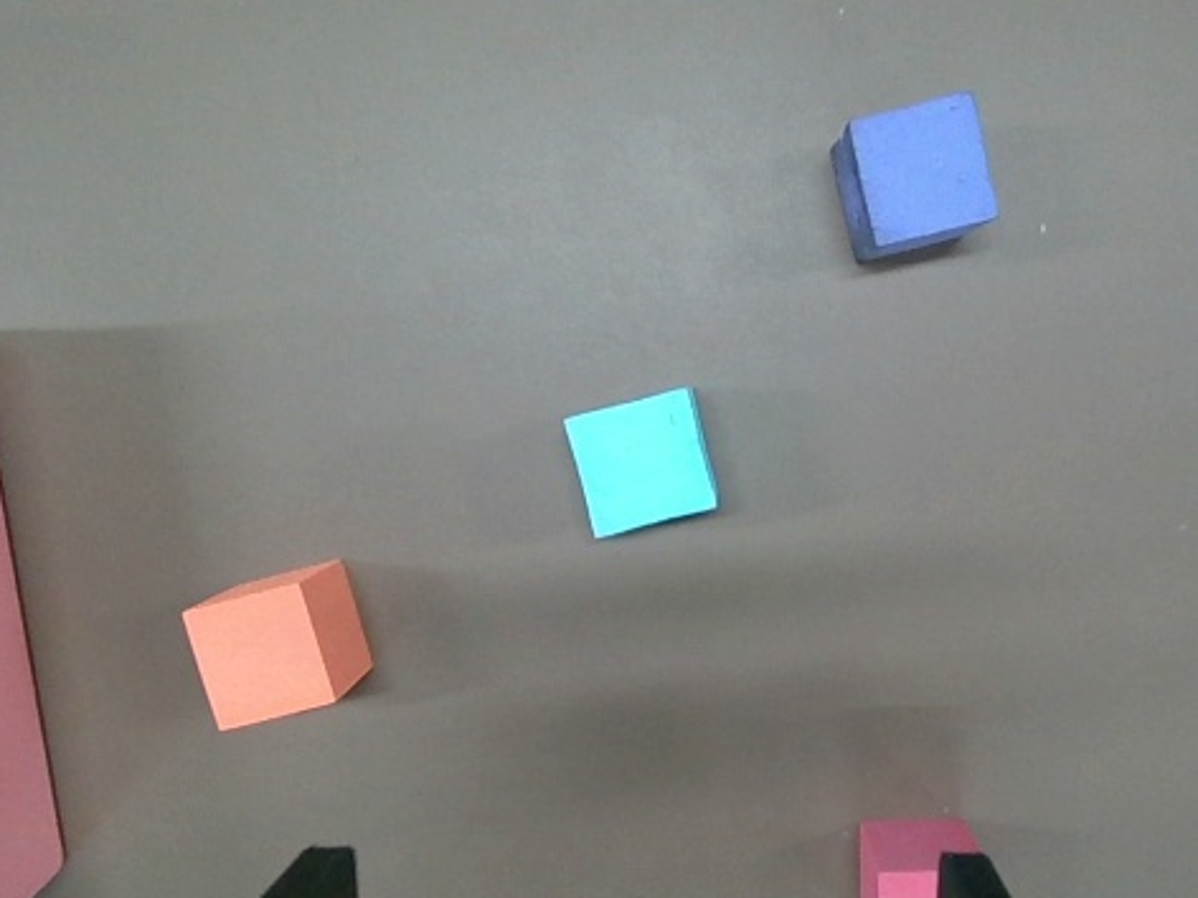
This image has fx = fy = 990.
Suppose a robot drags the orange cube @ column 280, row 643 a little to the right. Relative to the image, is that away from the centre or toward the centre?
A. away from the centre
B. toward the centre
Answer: B
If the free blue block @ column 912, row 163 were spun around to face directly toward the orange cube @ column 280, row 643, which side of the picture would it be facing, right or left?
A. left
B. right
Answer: A
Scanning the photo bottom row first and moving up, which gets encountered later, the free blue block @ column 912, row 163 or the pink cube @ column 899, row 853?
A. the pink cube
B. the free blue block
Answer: B
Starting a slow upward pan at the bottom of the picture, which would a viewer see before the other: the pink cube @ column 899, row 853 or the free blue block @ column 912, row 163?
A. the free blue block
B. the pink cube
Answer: B
